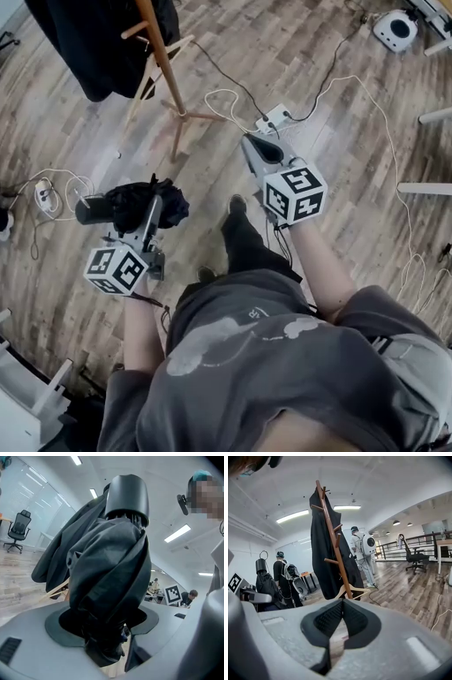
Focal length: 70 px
additional distance the spot at pixel (157, 558) beyond the spot at pixel (66, 549) (mm)	2979
distance from camera to the spot at pixel (162, 565) (mm)	3273
the spot at pixel (63, 514) distance to camera (mm)	2014
